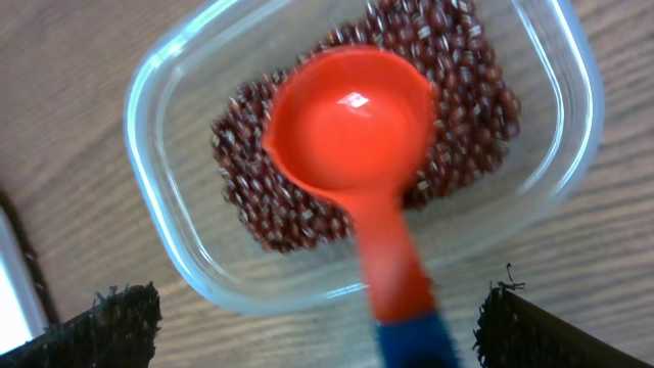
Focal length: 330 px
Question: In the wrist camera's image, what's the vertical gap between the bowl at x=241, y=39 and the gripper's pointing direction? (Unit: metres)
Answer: up 0.067 meters

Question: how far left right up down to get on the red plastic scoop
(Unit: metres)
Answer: right 0.011 meters / up 0.027 meters

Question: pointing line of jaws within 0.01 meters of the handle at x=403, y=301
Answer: nope

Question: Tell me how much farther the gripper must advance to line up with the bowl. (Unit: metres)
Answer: 0.144 meters

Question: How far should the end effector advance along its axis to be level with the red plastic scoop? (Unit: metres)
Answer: 0.073 meters

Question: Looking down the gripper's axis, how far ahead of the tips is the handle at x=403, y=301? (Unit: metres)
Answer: 0.006 meters

